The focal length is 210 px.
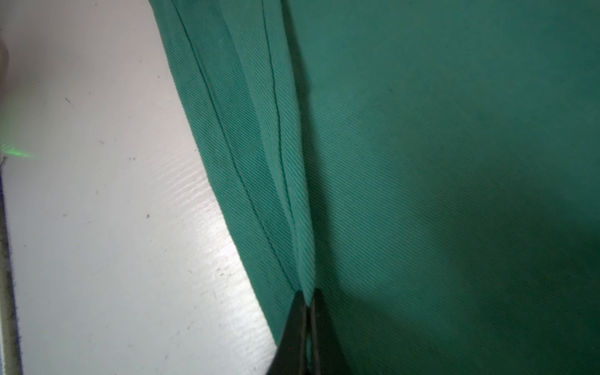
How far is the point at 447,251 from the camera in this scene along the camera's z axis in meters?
0.099

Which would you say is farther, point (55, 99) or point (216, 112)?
point (55, 99)

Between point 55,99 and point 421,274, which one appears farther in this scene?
point 55,99

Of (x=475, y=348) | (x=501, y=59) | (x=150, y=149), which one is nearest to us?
(x=475, y=348)

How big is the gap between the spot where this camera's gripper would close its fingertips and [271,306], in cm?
1.8

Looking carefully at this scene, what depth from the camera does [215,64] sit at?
128mm

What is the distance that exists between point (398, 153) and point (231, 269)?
0.347 feet

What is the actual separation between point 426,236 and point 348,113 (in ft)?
0.229

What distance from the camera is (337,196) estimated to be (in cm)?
10.7

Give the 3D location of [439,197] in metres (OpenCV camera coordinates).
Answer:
(0.066, 0.007, 0.103)

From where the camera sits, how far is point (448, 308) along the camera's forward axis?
3.73 inches

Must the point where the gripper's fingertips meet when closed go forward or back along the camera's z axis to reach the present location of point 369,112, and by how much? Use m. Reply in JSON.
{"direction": "forward", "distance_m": 0.019}

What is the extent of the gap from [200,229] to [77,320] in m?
0.081

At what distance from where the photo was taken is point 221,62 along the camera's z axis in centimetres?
12.8

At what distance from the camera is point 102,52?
6.09 inches

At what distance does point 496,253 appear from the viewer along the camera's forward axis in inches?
3.83

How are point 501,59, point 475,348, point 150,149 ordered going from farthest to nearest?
point 150,149 > point 501,59 > point 475,348

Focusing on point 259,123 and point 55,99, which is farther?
point 55,99

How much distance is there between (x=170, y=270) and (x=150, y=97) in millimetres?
108

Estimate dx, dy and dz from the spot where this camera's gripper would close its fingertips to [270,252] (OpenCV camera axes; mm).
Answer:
(-16, -17, 11)

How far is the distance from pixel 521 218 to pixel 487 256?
2.4 centimetres

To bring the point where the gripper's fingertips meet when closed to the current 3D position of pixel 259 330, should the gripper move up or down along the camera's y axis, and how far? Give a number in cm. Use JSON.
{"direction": "down", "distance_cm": 2.1}

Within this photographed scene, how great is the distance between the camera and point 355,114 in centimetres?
11.4

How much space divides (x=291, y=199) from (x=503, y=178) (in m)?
0.104

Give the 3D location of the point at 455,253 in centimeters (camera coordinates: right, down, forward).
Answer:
(7.1, 3.1, 9.8)

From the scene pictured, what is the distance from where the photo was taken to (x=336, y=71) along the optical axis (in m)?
0.120

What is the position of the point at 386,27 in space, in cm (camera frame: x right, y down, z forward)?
(4.7, -8.4, 12.2)
